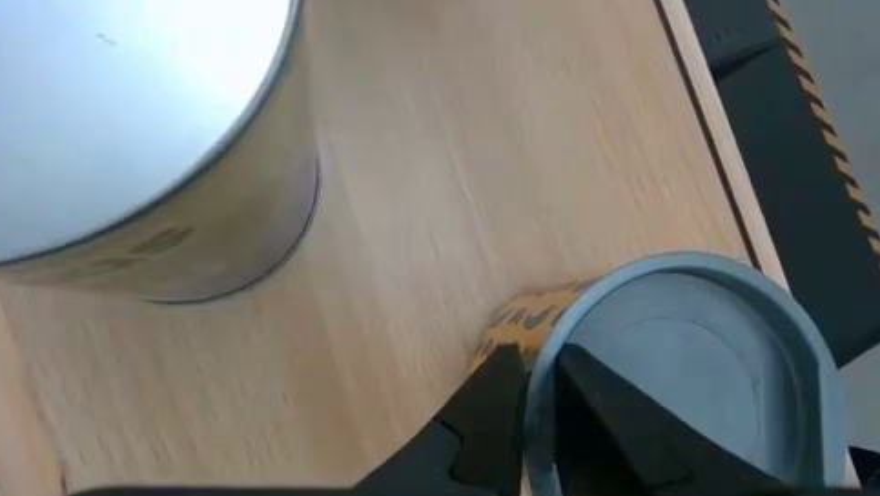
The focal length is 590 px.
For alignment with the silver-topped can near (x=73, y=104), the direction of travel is left.
